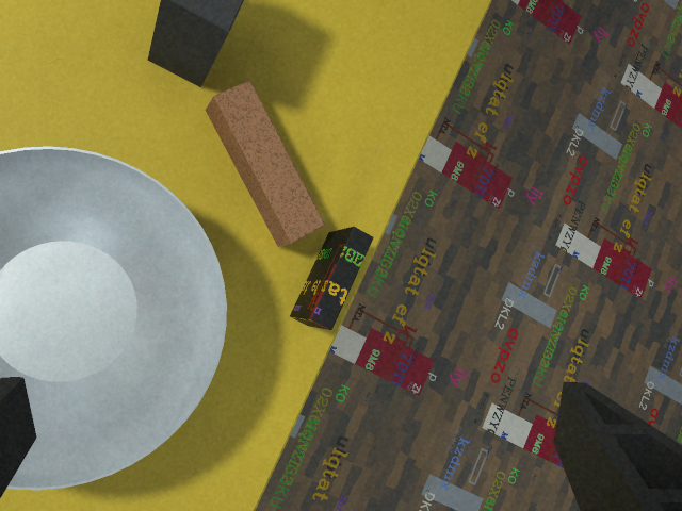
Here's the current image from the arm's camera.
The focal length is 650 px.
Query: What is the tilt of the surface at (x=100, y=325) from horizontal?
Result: 0 degrees
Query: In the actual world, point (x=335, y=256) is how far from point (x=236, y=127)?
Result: 9.9 cm
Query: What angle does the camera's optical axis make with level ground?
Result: 69 degrees
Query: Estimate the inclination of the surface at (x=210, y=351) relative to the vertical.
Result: 7 degrees
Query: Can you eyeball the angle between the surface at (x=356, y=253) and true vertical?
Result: 90 degrees
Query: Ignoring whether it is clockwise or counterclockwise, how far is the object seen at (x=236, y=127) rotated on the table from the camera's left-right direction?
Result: 61 degrees
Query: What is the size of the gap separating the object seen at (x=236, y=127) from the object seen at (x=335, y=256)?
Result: 1.3 cm
